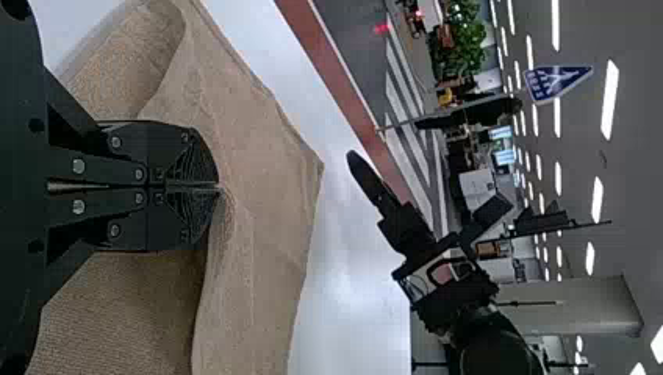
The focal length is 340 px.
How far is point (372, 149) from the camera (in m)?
3.580
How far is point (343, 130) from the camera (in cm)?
69.4
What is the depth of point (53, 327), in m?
0.202
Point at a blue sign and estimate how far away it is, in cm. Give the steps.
Pixel: (551, 82)
Endpoints: (528, 90), (579, 65)
Apparent size = √((579 - 528)² + (90 - 65)²) = 57 px
True size ≈ 47.2 cm
Distance = focal length × true size / apparent size = 340 × 47.2 / 57 = 281.5 cm
